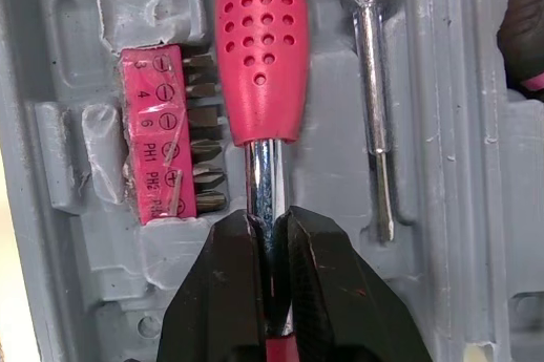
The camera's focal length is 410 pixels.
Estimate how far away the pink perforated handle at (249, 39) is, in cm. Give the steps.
True size ~ 2.2 cm
Endpoints: (217, 41), (307, 37)
Size in the image = sqrt((307 - 217)**2 + (41 - 37)**2) = 90 px
Distance = focal length * true size / size in the image = 410 * 2.2 / 90 = 10.0 cm
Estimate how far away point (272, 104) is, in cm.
9.7
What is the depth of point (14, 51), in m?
0.114
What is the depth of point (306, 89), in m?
0.102
